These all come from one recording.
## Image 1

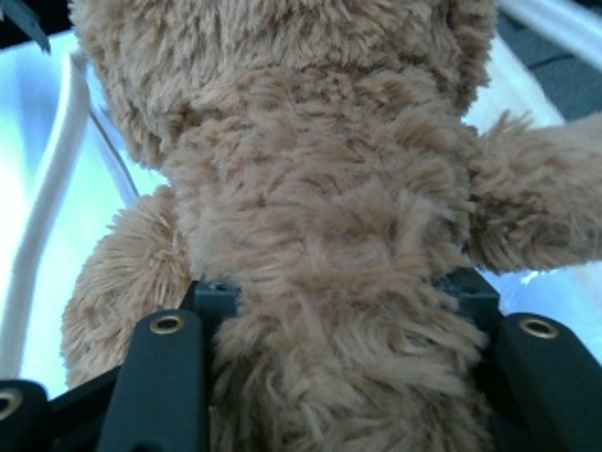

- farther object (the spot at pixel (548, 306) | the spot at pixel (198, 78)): the spot at pixel (548, 306)
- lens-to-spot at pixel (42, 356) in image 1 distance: 31.2 cm
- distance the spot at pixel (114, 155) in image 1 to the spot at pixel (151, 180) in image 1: 5.1 cm
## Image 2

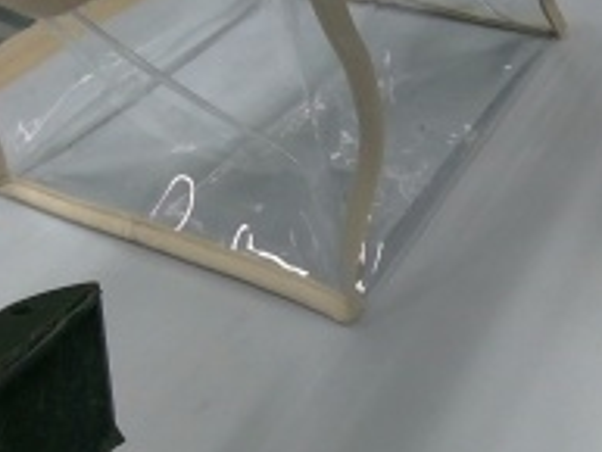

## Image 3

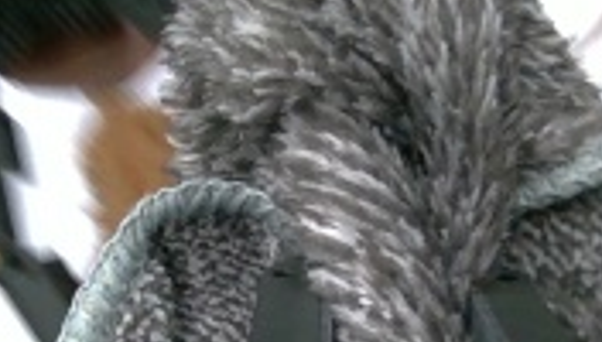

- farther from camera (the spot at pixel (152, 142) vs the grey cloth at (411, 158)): the spot at pixel (152, 142)
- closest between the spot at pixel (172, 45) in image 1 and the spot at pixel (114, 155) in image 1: the spot at pixel (172, 45) in image 1
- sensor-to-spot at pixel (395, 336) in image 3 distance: 8.1 cm
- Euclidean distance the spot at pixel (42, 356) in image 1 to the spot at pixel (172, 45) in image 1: 31.7 cm
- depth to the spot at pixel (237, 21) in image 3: 10.2 cm
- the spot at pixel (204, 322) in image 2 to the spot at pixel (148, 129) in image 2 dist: 14.4 cm
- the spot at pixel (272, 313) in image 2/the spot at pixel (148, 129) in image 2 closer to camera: the spot at pixel (272, 313) in image 2
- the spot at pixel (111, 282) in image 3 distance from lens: 9.9 cm
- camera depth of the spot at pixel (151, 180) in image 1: 37.0 cm
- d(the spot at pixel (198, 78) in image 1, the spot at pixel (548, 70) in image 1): 147.6 cm
